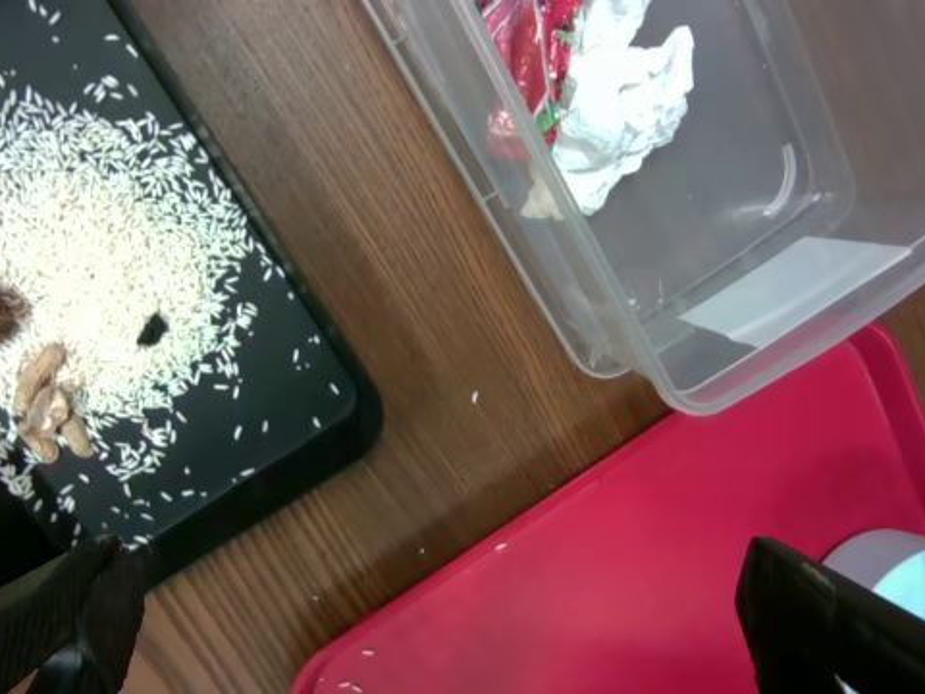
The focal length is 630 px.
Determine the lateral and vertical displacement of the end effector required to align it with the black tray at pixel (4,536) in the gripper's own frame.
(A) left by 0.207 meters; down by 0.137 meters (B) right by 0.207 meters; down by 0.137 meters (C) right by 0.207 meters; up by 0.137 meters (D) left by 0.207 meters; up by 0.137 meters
A
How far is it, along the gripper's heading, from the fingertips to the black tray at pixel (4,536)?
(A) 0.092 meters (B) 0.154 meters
B
